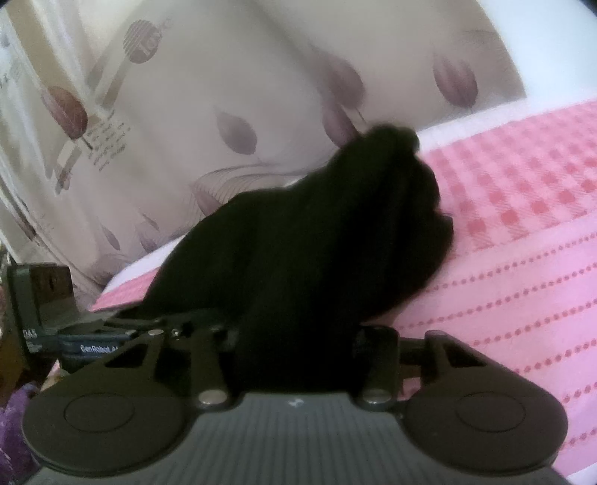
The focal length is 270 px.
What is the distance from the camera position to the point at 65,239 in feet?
2.039

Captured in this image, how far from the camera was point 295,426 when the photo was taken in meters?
0.047

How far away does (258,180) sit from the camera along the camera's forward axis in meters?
0.434

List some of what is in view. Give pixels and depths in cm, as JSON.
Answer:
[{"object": "bed cover", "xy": [522, 261], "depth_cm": 11.7}]

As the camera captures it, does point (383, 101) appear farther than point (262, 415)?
Yes

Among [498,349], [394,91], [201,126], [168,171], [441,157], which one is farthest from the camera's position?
[168,171]

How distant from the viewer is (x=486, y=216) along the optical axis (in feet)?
0.515

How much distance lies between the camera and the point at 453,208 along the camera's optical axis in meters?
0.181

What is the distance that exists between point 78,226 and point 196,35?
640 millimetres

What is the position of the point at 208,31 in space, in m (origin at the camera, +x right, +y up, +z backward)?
(-0.113, 0.293, -0.280)

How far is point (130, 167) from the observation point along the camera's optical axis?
1.484 ft

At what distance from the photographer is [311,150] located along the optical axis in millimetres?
378

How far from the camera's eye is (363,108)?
0.294m

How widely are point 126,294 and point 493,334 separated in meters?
0.599

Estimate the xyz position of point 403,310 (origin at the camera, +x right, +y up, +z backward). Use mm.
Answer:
(65, -37, -150)

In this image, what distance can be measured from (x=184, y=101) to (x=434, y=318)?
0.422 m

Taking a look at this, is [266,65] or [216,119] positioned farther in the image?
[216,119]

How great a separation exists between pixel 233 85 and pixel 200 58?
2.71 inches
